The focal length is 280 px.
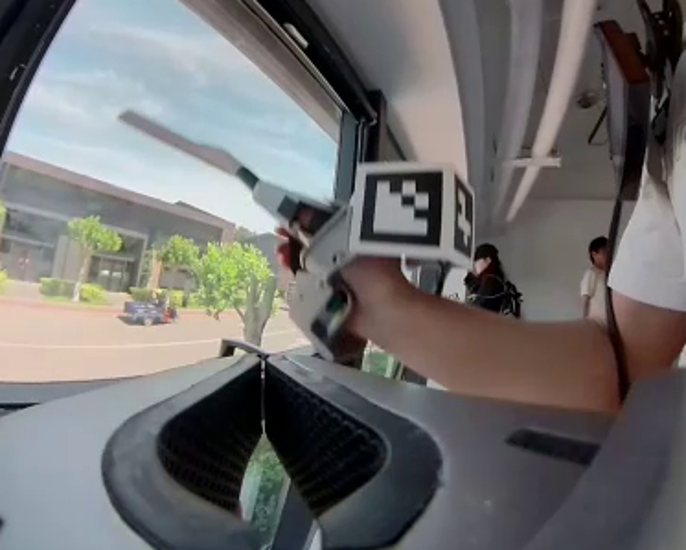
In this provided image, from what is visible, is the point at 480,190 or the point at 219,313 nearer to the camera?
the point at 219,313

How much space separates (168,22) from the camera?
0.281 m

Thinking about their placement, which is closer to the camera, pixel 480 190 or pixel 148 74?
pixel 148 74

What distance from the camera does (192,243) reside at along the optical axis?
0.431 meters

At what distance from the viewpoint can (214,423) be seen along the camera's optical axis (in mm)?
79

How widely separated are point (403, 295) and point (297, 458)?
15.6 centimetres

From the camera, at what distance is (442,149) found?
1.256m

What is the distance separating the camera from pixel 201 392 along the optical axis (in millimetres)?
77

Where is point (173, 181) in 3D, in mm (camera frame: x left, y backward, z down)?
(270, -375, -148)

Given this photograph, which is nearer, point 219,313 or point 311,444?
point 311,444

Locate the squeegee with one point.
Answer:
[195,149]

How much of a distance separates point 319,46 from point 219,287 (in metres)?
0.579

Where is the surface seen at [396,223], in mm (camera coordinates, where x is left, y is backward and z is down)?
(-34, -179, -32)

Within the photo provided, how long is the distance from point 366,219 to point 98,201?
0.356 metres

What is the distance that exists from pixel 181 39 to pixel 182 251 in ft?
1.260

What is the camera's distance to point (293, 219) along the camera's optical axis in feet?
0.751

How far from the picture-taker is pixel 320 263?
0.199 m

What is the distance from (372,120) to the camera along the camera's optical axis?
82.8 cm
